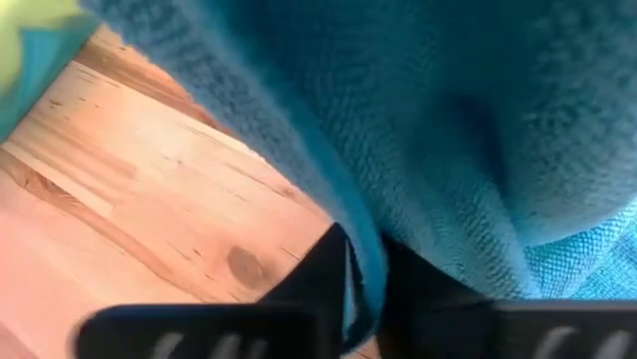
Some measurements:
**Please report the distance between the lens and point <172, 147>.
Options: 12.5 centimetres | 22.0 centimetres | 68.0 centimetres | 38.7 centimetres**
22.0 centimetres

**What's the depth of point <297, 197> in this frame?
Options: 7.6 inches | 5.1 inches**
7.6 inches

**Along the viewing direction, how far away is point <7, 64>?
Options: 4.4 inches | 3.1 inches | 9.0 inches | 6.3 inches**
9.0 inches

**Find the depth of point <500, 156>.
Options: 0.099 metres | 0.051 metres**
0.099 metres

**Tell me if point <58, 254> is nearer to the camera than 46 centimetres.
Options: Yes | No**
Yes

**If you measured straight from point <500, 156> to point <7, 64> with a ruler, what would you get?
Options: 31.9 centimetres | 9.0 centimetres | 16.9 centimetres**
31.9 centimetres

